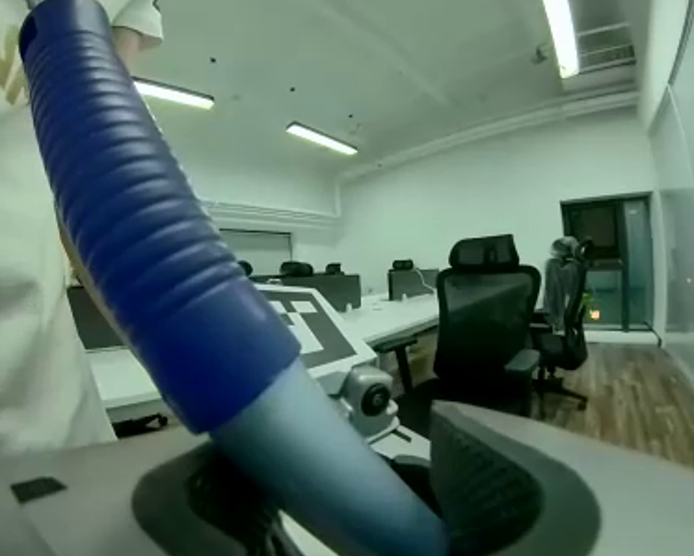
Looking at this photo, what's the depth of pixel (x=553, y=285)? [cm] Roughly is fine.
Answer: About 234 cm
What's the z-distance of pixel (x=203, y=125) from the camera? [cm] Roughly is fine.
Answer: About 382 cm
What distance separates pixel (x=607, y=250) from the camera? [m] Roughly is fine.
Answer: About 2.92 m
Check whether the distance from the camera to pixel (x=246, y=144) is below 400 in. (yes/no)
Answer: Yes
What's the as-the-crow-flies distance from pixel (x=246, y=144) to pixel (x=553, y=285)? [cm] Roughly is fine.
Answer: About 482 cm
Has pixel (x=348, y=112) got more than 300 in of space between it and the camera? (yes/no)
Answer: No
